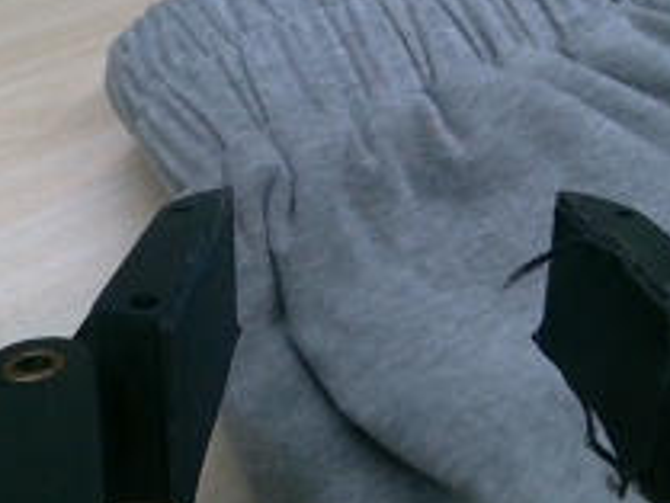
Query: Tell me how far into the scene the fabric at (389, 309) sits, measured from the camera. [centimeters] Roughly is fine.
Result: 13 centimeters.
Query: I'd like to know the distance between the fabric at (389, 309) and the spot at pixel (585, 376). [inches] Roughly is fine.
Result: 2 inches.
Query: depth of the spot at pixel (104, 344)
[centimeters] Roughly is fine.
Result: 7 centimeters.
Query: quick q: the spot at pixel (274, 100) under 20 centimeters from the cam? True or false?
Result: True.
